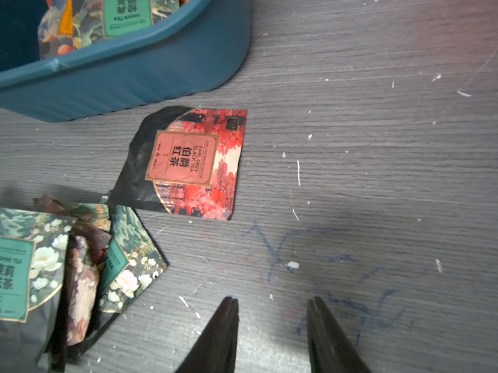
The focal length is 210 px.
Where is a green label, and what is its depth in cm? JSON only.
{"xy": [126, 11], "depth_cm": 15.5}
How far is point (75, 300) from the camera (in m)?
0.14
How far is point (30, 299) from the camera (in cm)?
13.5
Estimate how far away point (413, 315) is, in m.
0.12
